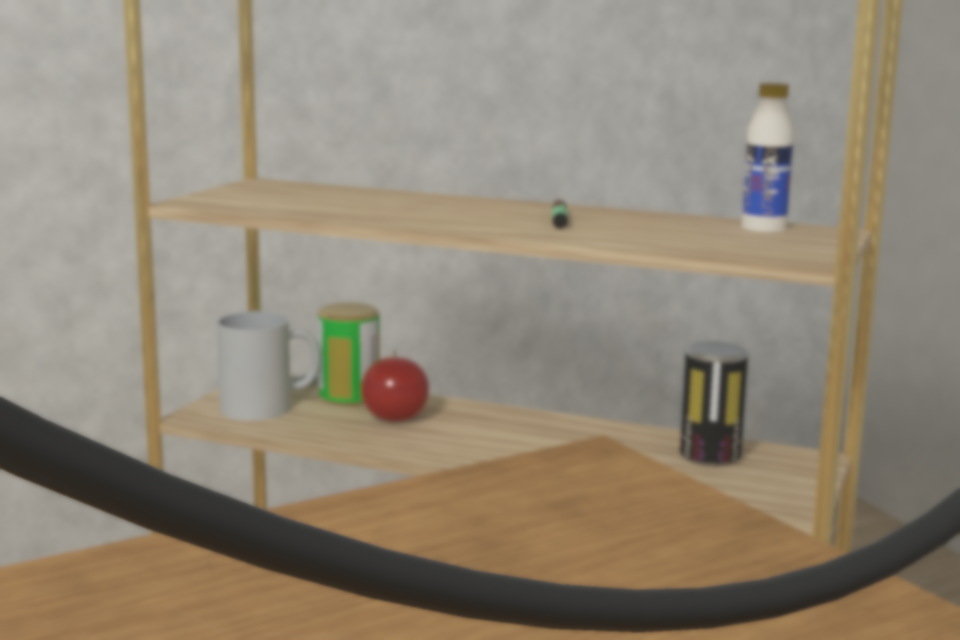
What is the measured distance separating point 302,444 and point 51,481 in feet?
4.093

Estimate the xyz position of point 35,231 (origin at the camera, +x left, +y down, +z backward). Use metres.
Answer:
(0.835, -0.166, -2.504)

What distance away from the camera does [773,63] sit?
3051 mm

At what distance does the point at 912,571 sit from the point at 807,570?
2735mm

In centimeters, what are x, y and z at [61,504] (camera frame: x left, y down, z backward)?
(83.3, 36.7, -265.3)

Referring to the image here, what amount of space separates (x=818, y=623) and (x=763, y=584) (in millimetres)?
395

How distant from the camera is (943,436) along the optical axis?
3008 millimetres

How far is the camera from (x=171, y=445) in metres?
2.712

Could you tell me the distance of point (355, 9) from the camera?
2639 millimetres

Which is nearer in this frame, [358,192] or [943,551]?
[358,192]

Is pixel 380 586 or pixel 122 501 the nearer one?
pixel 122 501

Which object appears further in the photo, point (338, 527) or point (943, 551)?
point (943, 551)

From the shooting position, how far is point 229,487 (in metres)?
2.784

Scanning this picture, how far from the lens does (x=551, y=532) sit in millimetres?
815

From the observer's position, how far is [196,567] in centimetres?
76.2

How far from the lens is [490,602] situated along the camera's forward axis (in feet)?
0.918

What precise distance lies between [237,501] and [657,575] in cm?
54.9

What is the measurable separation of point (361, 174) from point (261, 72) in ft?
0.956

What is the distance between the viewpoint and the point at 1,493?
2.600m

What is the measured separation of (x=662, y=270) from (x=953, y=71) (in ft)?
2.495

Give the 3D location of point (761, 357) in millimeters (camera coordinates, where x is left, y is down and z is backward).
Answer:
(-685, 91, -3244)

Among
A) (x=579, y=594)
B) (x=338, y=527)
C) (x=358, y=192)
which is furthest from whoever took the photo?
(x=358, y=192)

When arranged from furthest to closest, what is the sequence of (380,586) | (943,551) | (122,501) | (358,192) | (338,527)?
(943,551) → (358,192) → (338,527) → (380,586) → (122,501)
